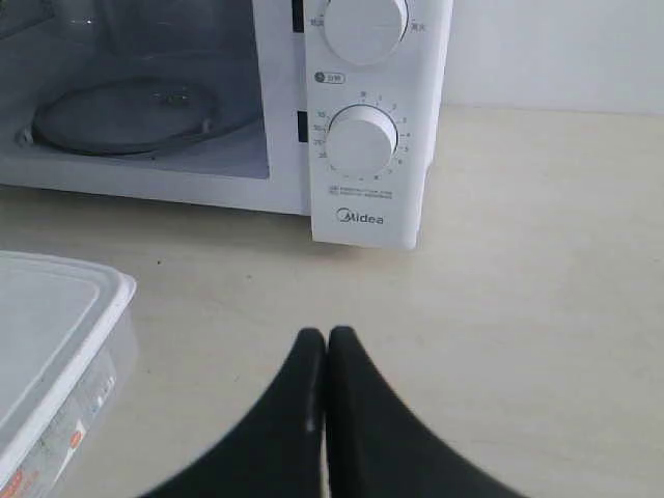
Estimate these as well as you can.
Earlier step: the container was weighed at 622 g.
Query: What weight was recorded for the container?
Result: The container was recorded at 622 g.
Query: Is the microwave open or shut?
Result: Open
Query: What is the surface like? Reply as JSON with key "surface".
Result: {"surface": "light beige tabletop"}
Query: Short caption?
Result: Gripper facing a white Midea microwave
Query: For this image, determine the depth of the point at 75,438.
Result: Roughly 26.7 centimeters
